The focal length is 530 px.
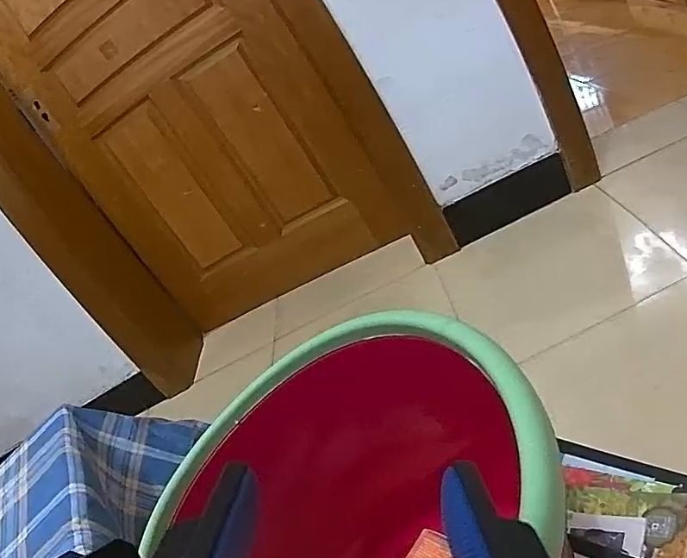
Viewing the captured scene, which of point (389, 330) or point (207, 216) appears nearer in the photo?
point (389, 330)

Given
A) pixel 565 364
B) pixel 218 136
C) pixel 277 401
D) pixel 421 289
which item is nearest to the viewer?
pixel 277 401

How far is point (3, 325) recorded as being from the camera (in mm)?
1410

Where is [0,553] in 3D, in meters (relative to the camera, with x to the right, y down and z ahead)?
(-0.278, 0.209, 0.315)

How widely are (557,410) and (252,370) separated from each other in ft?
2.834

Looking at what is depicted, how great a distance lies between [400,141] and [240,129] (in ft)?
1.545

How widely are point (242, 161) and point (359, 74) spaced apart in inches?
18.84

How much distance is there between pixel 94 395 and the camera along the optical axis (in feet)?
5.137

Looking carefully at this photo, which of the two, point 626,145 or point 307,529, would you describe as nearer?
point 307,529

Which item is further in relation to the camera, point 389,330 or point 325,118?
point 325,118

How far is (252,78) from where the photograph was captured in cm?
134.7

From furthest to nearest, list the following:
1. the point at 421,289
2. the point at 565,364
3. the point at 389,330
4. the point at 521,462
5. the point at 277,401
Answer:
1. the point at 421,289
2. the point at 565,364
3. the point at 277,401
4. the point at 389,330
5. the point at 521,462

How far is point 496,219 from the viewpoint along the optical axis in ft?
4.407

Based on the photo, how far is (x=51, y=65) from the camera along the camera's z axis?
4.241 feet

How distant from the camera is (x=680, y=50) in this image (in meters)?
1.768

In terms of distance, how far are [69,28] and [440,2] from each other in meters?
1.001

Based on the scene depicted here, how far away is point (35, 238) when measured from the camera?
1275mm

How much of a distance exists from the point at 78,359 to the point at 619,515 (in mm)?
1550

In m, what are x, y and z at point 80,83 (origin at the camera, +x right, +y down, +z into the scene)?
(-0.753, -0.588, 1.329)

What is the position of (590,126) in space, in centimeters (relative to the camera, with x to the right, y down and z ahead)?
(80.8, -52.5, 157.3)

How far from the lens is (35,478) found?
0.381m

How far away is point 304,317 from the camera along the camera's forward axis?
1.505m

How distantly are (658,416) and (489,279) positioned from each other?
56.8cm
